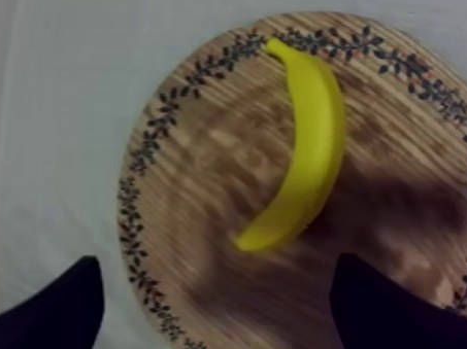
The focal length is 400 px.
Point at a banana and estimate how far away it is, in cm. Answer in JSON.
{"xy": [268, 232], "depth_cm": 30.7}
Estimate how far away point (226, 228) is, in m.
0.337
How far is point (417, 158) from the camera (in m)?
0.264
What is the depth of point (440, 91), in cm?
24.9
